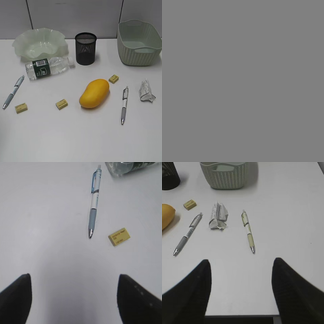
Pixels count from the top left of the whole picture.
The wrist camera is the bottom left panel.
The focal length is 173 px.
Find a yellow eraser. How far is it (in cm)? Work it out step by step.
Position in the image: (119, 236)
Edge pixels: (110, 241), (128, 232)
Apparent size = √((128 − 110)² + (241 − 232)²) = 20 px
Real size ≈ 3.5 cm
Depth = focal length × real size ÷ apparent size = 173 × 3.5 ÷ 20 = 30.3 cm
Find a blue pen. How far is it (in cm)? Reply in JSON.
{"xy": [94, 199], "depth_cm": 31.6}
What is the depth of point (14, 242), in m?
0.293
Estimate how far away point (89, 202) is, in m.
0.322
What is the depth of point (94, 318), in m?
0.283
